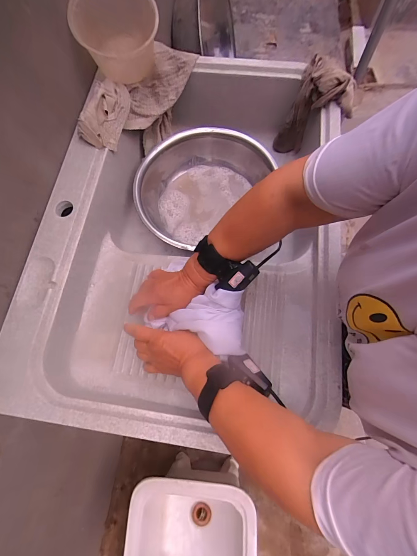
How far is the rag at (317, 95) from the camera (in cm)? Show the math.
Endpoints: (328, 56), (286, 153)
True span: about 25.1 cm
Apparent span = sqrt((328 - 286)^2 + (153 - 56)^2) = 106 px
Focal length: about 260 px
Depth = focal length * true span / apparent span = 260 * 25.1 / 106 = 61.6 cm
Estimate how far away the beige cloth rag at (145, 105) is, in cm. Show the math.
Endpoints: (155, 41), (116, 150)
True span: about 27.7 cm
Apparent span = sqrt((155 - 116)^2 + (150 - 41)^2) = 116 px
Depth = focal length * true span / apparent span = 260 * 27.7 / 116 = 62.1 cm
